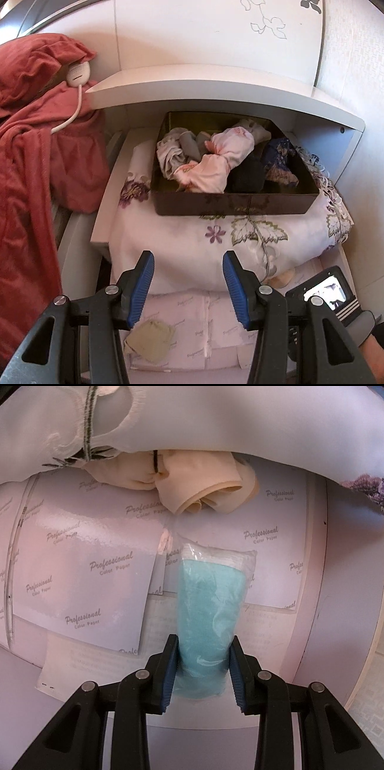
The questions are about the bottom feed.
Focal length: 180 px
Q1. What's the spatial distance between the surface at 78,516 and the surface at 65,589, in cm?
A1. That's roughly 7.1 centimetres.

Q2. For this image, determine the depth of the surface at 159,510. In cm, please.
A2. Its depth is about 15.6 centimetres.

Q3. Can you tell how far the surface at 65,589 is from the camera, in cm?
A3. Looks like 14.6 centimetres.

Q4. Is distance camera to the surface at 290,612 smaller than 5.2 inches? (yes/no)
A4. no

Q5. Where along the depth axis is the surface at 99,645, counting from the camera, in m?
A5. It's roughly 0.151 metres from the lens.

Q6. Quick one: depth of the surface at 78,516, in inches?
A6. Approximately 5.7 inches.

